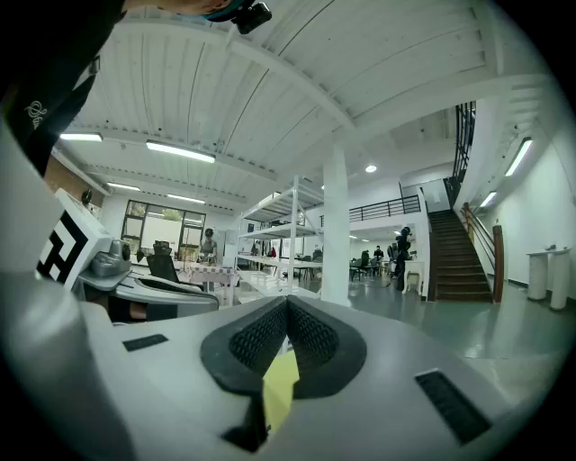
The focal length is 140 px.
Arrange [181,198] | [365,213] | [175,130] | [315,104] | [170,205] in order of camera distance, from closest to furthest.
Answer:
1. [315,104]
2. [175,130]
3. [181,198]
4. [170,205]
5. [365,213]

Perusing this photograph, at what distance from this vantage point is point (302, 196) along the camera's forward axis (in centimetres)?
173.4

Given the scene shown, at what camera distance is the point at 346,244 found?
60.04 inches

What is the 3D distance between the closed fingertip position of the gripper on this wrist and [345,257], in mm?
1558

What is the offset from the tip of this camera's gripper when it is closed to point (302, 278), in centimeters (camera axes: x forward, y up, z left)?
(439.5, -168.3, -53.9)

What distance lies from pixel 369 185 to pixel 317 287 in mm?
6155

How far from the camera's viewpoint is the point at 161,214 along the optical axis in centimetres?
413.5

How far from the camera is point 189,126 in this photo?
1.546 metres

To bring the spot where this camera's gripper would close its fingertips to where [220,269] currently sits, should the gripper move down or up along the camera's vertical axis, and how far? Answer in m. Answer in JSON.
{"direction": "down", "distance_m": 0.695}

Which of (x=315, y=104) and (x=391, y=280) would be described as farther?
(x=391, y=280)

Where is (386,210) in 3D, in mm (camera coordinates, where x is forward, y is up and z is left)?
(5670, 868, -4768)

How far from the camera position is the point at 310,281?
4172 mm

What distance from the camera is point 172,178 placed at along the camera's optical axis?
304.7cm

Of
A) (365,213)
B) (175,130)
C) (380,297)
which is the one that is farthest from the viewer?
(365,213)

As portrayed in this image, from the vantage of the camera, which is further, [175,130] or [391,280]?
[391,280]

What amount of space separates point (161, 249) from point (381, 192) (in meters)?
9.142

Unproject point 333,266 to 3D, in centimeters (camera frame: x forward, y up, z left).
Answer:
(145.6, -42.5, -51.8)

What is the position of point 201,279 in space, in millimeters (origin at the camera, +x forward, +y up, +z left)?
(2102, -914, 1534)

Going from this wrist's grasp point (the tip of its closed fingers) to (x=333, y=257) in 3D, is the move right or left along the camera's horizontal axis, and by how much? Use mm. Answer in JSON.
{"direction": "right", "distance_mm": 527}

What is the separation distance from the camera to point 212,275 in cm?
220.4

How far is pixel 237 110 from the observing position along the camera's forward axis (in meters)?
1.409

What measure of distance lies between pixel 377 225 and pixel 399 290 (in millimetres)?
3979

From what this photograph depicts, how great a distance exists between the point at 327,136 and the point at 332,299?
2.241m

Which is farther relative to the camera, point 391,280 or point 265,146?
point 391,280

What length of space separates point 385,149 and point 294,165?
472.7 centimetres

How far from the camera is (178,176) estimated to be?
2.969 metres

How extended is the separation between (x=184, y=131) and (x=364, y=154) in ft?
19.705
